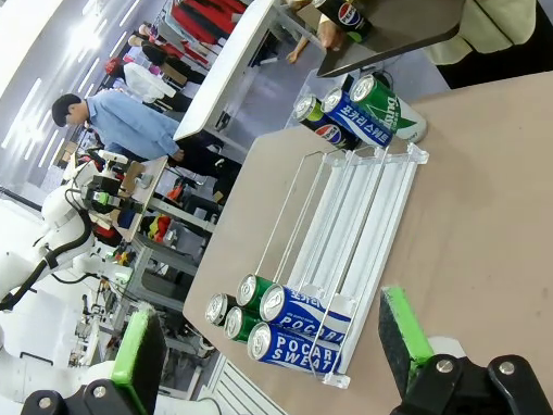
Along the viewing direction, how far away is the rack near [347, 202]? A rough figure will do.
Approximately 0.7 m
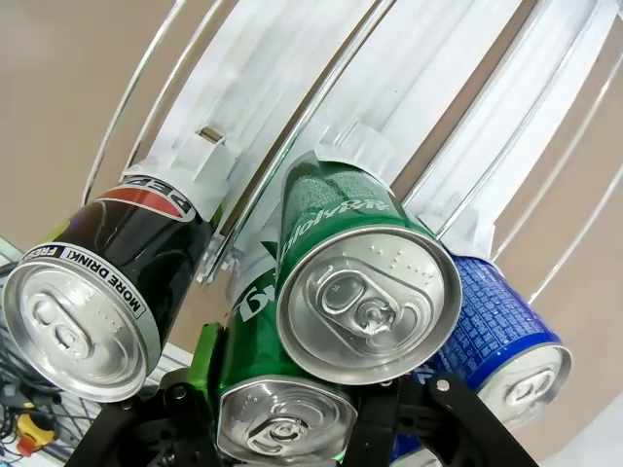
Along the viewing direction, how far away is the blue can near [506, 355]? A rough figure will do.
Approximately 0.1 m
